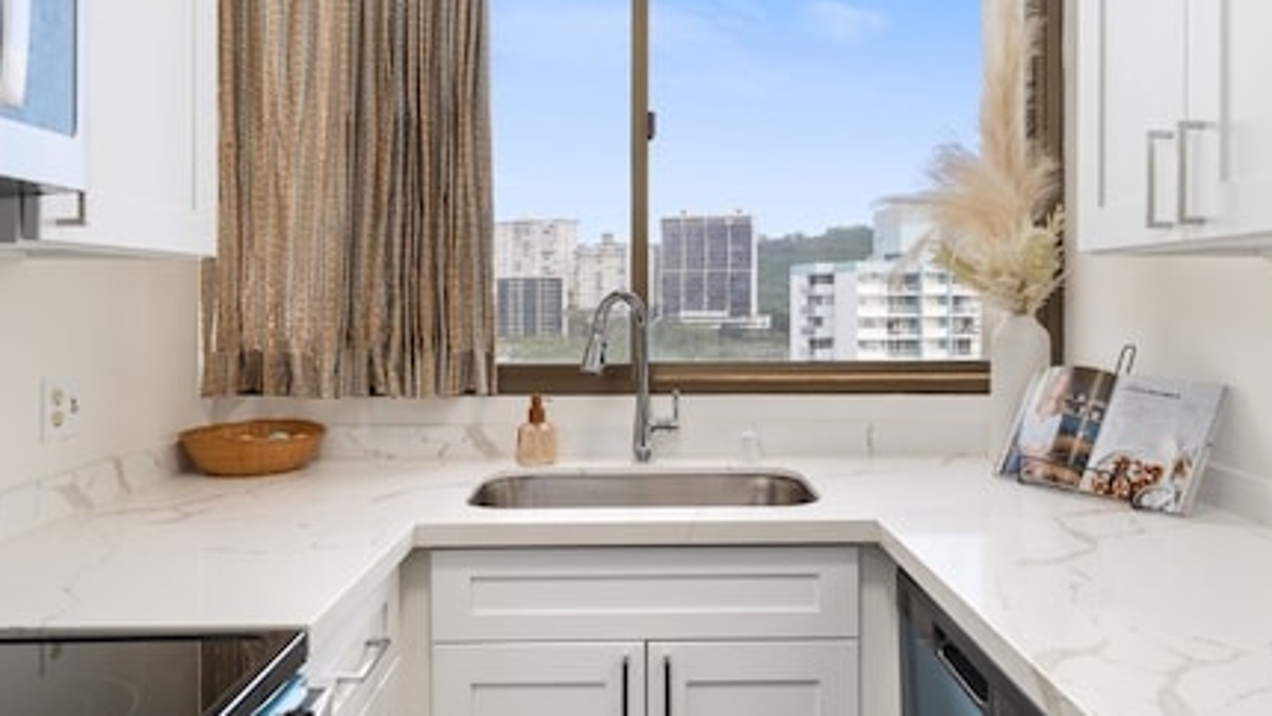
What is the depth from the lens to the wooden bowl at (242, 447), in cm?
205.7
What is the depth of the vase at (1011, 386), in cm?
210.2
